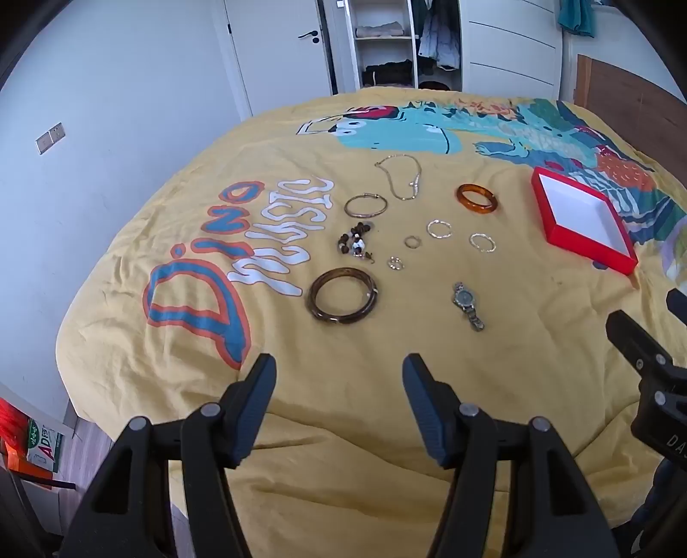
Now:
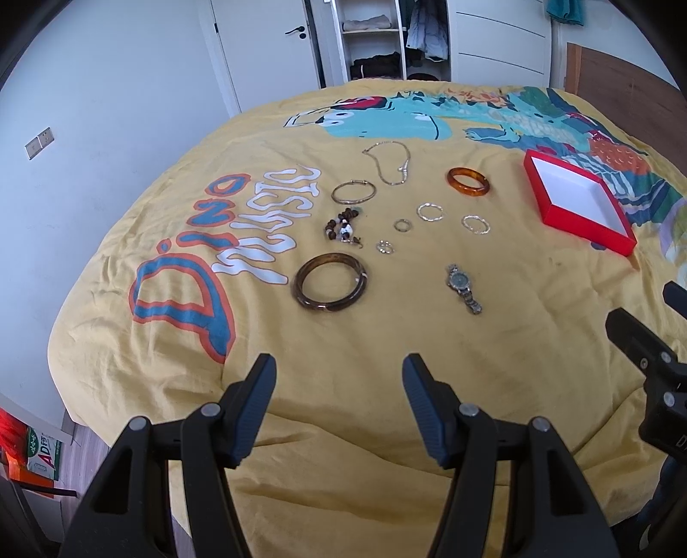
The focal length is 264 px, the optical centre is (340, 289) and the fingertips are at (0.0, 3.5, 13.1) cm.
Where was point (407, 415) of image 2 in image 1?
[411, 419]
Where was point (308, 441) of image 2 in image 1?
[322, 445]
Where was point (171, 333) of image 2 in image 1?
[187, 338]
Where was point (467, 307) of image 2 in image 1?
[470, 324]
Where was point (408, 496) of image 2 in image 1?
[413, 498]
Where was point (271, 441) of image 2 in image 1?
[286, 443]
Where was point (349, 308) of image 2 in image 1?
[361, 322]
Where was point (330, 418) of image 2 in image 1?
[342, 424]
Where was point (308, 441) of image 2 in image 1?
[321, 444]
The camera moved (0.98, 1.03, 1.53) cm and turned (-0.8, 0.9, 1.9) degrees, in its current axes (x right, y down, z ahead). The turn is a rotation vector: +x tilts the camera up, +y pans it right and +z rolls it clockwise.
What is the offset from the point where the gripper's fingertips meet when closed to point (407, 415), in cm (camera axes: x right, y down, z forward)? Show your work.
Match in image 1: (411, 419)
Lens distortion: too large to triangulate
Depth ≈ 18.5 cm
Right of the camera ≈ 5.3 cm
Down from the camera ≈ 9.9 cm
Offset = (right, down, depth) - fingertips = (5.3, 9.9, 18.5) - (0.0, 3.5, 13.1) = (5.3, 6.4, 5.4) cm
Would closing now pinch that exact spot? no
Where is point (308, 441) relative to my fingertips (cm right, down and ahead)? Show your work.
Match in image 1: (322, 445)
Lens distortion: too large to triangulate
Depth ≈ 16.5 cm
Right of the camera ≈ -2.2 cm
Down from the camera ≈ 10.9 cm
Offset = (right, down, depth) - fingertips = (-2.2, 10.9, 16.5) - (0.0, 3.5, 13.1) = (-2.2, 7.4, 3.4) cm
Would closing now pinch that exact spot? no
